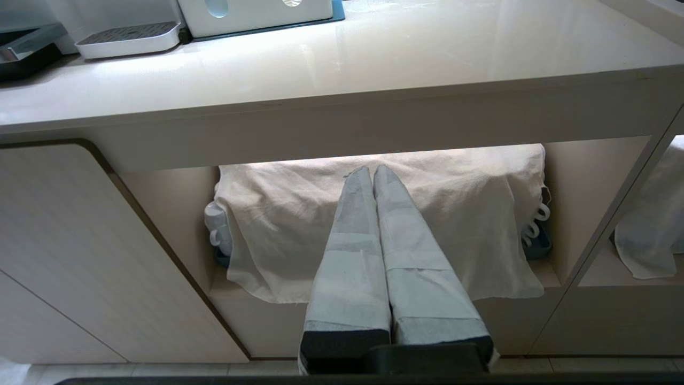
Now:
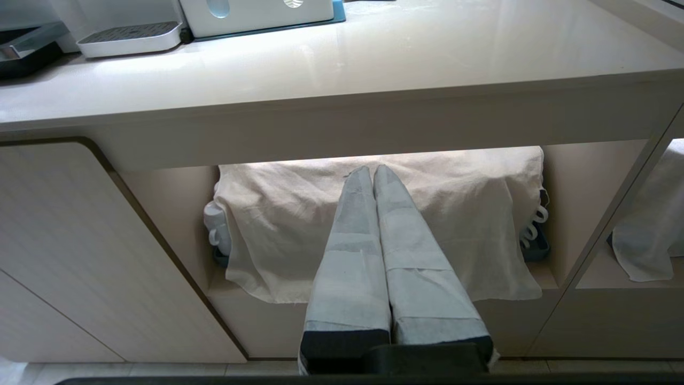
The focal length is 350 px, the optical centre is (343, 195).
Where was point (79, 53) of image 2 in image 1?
[78, 55]
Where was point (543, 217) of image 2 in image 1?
[545, 215]
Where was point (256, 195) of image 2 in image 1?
[257, 196]
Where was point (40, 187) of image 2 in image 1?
[40, 189]
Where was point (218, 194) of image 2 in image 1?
[218, 195]
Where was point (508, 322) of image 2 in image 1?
[510, 320]
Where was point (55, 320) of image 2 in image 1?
[58, 321]
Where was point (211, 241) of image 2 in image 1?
[212, 242]
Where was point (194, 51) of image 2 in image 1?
[192, 51]
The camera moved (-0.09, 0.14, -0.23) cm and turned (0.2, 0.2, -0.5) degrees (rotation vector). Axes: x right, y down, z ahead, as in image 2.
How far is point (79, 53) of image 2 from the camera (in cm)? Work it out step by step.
Match in image 1: (78, 55)
Lens distortion: small
With the camera's turn undone = (78, 55) rotated by (-0.2, -0.2, 0.5) degrees = (78, 54)
Disparity in x = 78 - 79 = -1 px, too small to triangulate
Estimated depth ~ 71.4 cm
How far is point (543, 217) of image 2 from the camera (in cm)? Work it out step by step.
Match in image 1: (545, 215)
Lens distortion: small
With the camera's turn undone = (545, 215) rotated by (-0.2, -0.2, 0.5) degrees = (543, 218)
Disparity in y = 218 - 217 = 1 px, too small to triangulate
Estimated depth ~ 76.1 cm
